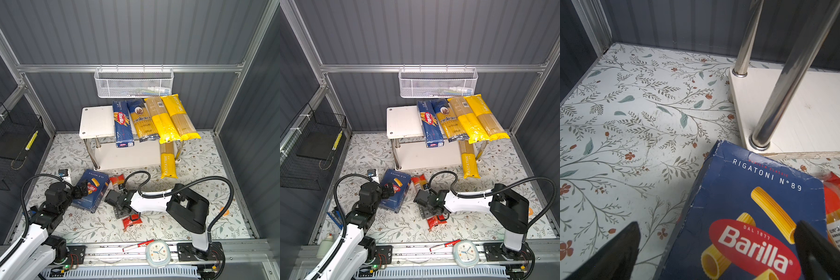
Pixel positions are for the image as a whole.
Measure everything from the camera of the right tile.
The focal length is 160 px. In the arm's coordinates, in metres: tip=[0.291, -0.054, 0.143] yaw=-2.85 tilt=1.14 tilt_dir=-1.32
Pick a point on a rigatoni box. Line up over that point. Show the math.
Rigatoni box: pixel (723, 194)
Where the gripper would land: (709, 245)
Error right in the picture ≈ 0.015 m
Error up in the picture ≈ 0.047 m
Picture right, in the arm's axes = (cos(yaw), sin(yaw)) = (cos(-2.85), sin(-2.85)) = (-0.958, -0.287)
Picture up, in the arm's axes = (-sin(yaw), cos(yaw)) = (0.287, -0.958)
Move = error right × picture right + error up × picture up = 0.015 × (-0.958, -0.287) + 0.047 × (0.287, -0.958) = (-0.001, -0.049) m
Goal = tip + move = (0.291, -0.054) + (-0.001, -0.049) = (0.290, -0.103) m
Distance to move = √((-0.001)² + (-0.049)²) = 0.049 m
Already lined up (within 0.02 m)? 0.049 ≥ 0.02, so no
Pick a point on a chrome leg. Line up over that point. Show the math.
Chrome leg: pixel (783, 92)
Where the gripper would land: (709, 245)
Error right in the picture ≈ 0.062 m
Error up in the picture ≈ 0.105 m
Picture right, in the arm's axes = (cos(yaw), sin(yaw)) = (cos(-2.85), sin(-2.85)) = (-0.958, -0.287)
Picture up, in the arm's axes = (-sin(yaw), cos(yaw)) = (0.287, -0.958)
Move = error right × picture right + error up × picture up = 0.062 × (-0.958, -0.287) + 0.105 × (0.287, -0.958) = (-0.029, -0.118) m
Goal = tip + move = (0.291, -0.054) + (-0.029, -0.118) = (0.262, -0.172) m
Distance to move = √((-0.029)² + (-0.118)²) = 0.122 m
Already lined up (within 0.02 m)? 0.122 ≥ 0.02, so no
